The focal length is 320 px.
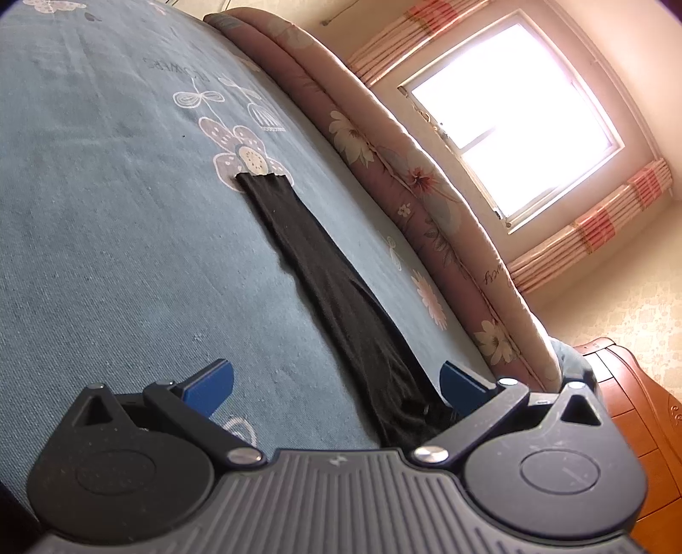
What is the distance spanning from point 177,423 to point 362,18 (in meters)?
2.648

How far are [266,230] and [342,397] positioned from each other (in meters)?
0.179

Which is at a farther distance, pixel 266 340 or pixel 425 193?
pixel 425 193

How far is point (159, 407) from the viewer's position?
0.239ft

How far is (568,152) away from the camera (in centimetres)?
188.6

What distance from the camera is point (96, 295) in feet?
0.452

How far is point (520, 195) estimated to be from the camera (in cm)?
214.9

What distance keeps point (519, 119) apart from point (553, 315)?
153.9 centimetres

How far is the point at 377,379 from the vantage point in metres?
0.322

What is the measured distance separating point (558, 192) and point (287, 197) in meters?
2.462

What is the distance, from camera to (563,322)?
1803 mm

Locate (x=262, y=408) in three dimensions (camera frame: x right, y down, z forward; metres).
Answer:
(-0.049, 0.077, 0.193)

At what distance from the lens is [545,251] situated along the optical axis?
197.0cm

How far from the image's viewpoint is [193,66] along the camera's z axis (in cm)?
40.2

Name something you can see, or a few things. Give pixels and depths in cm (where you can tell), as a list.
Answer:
- black garment (324, 277): 35.0 cm
- pink flowered quilt roll (405, 171): 80.9 cm
- blue flowered bedspread (107, 222): 16.4 cm
- wooden cabinet (631, 392)
- bright window (512, 115)

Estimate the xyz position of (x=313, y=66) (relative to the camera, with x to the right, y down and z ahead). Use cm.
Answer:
(-7.3, -66.3, 78.1)

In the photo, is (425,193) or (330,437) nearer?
(330,437)

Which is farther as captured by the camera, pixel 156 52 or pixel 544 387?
pixel 544 387
